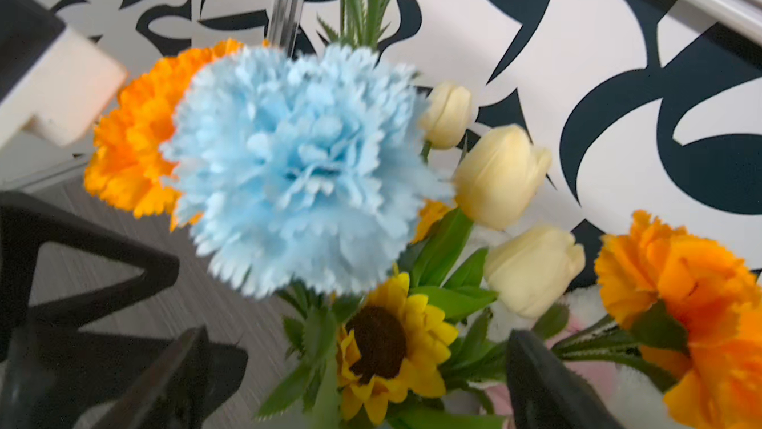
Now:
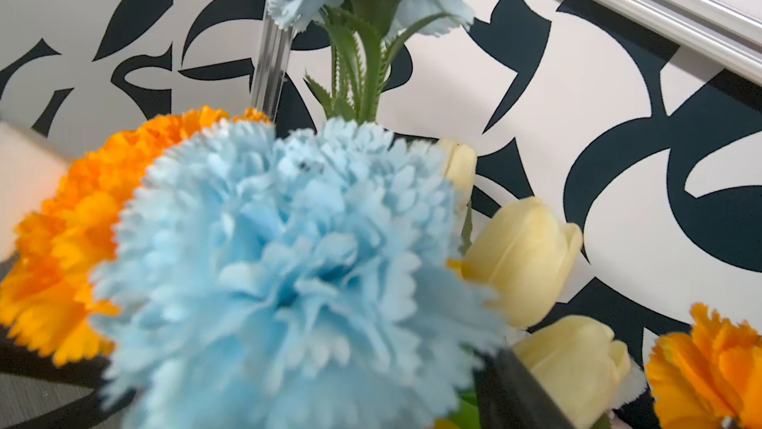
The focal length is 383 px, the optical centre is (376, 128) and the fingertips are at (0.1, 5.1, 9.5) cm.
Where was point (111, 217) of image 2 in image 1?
[167, 113]
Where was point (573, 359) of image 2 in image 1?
[537, 254]
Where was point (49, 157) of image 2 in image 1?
[111, 61]
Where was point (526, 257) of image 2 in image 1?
[501, 169]
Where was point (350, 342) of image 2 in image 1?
[334, 185]
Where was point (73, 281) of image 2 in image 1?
[143, 161]
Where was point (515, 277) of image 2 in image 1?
[491, 185]
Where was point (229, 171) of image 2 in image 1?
[251, 79]
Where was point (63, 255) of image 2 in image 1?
[134, 140]
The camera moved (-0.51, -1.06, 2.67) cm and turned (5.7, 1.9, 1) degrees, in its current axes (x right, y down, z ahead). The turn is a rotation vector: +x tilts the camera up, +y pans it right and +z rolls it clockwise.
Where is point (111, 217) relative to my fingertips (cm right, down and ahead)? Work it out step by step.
In image 1: (167, 113)
Lens distortion: small, but non-square pixels can throw off triangulation
Depth by eye ≈ 8.7 cm
Right of the camera = (x - centre x) * depth / focal length = (111 - 376) * 8.7 / 383 = -6.0 cm
Down from the camera = (y - centre y) * depth / focal length = (217 - 128) * 8.7 / 383 = 2.0 cm
From the fingertips = (right, down, depth) - fingertips = (-6.0, 2.0, 8.7) - (0.1, 5.1, 9.5) = (-6.1, -3.1, -0.8) cm
Would the fingertips close on that exact spot? no
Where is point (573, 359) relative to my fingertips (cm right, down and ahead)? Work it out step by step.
In image 1: (537, 254)
Lens distortion: small, but non-square pixels can throw off triangulation
Depth by eye ≈ 14.0 cm
Right of the camera ≈ 7.3 cm
Down from the camera ≈ 7.9 cm
From the fingertips = (right, down, depth) - fingertips = (7.3, 7.9, 14.0) - (0.1, 5.1, 9.5) = (7.2, 2.8, 4.5) cm
Would the fingertips close on that exact spot? no
